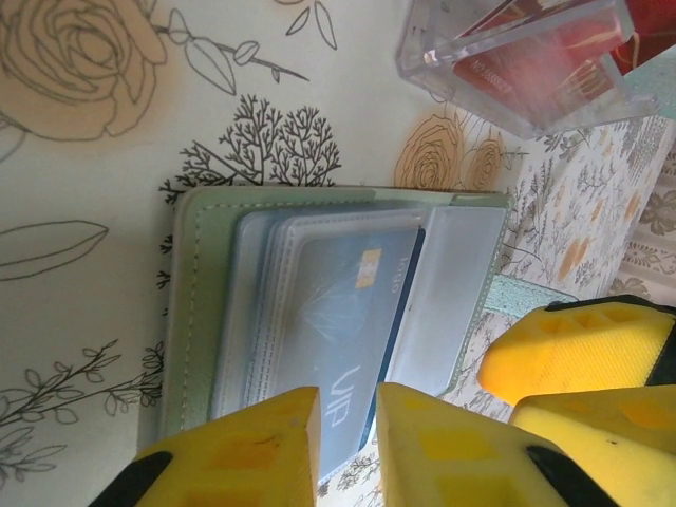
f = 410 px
Seen from the camera, the blue plastic credit card at column 327, row 316 lies at a depth of 11 centimetres.
In this image, the depth of the flat grey-green soft card holder at column 195, row 306 is roughly 8 centimetres.
From the camera's viewpoint, the farther of the surface at column 318, row 289 and the surface at column 93, row 324 is the surface at column 318, row 289.
The z-distance from the camera to the surface at column 169, row 82 is 7 centimetres.
